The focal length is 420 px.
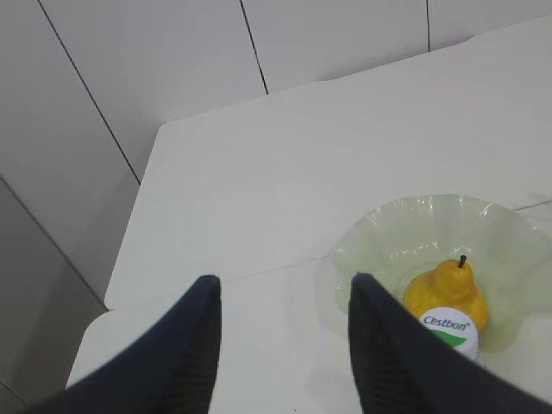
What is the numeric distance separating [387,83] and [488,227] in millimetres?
525

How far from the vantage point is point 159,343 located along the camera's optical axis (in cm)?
8.2

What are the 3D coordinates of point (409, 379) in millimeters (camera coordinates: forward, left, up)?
(72, -22, -31)

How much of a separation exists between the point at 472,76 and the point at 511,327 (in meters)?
0.616

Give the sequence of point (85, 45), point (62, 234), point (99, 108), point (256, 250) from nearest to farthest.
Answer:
1. point (256, 250)
2. point (85, 45)
3. point (99, 108)
4. point (62, 234)

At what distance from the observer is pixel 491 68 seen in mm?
858

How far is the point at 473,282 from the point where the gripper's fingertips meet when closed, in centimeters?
31.8

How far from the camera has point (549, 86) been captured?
750 mm

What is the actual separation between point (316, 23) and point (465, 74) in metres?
0.340

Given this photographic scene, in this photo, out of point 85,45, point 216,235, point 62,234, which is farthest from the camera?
point 62,234

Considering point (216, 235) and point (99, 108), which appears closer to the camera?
point (216, 235)

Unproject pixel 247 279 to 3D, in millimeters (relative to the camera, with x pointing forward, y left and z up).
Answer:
(557, 39, -114)

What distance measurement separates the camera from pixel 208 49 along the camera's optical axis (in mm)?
968

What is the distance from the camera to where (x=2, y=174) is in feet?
3.625

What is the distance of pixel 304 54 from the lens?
1002 mm

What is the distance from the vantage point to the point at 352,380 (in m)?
0.411

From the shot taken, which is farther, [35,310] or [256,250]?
[35,310]

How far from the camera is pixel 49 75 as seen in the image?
969 millimetres

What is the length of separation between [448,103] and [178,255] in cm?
55.6

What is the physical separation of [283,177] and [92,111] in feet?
1.866

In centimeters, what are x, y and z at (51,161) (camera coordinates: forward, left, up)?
(109.6, 57.7, 8.1)

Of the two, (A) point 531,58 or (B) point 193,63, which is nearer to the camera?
(A) point 531,58

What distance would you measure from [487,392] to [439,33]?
42.52 inches

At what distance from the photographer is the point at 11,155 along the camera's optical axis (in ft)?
3.529

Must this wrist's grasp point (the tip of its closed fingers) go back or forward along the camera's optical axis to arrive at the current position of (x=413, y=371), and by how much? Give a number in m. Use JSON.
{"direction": "back", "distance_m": 0.048}

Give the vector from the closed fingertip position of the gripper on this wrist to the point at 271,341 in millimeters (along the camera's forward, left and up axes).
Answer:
(351, 8, -132)

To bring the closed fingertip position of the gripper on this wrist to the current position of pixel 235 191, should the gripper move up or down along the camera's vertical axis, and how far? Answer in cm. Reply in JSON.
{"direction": "up", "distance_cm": 3.6}
